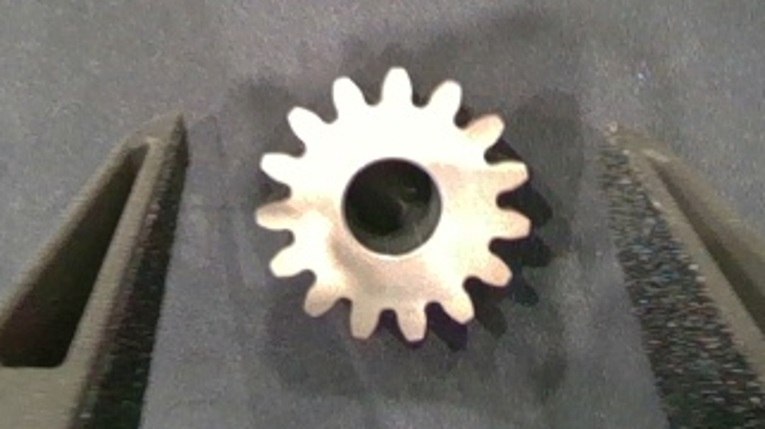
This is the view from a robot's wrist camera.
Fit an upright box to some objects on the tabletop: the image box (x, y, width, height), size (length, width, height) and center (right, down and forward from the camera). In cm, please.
1. metal gear: [255, 69, 276, 274], [3.9, 3.8, 2.7], [0.1, -0.3, 12.9] cm

